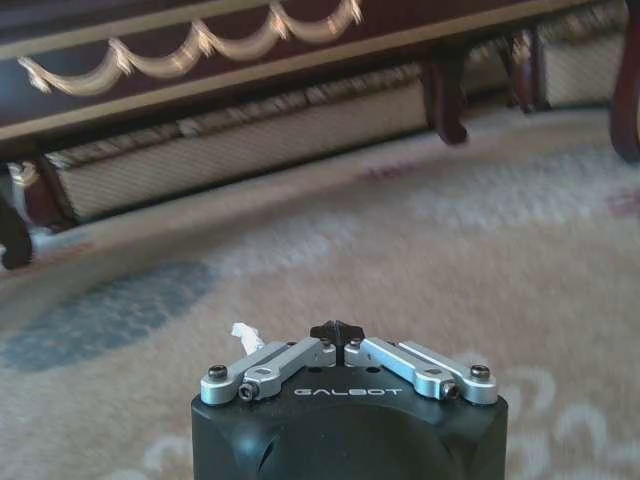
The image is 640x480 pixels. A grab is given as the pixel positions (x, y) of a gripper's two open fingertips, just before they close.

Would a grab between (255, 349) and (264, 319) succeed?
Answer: No

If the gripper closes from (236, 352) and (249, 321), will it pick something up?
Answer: Yes

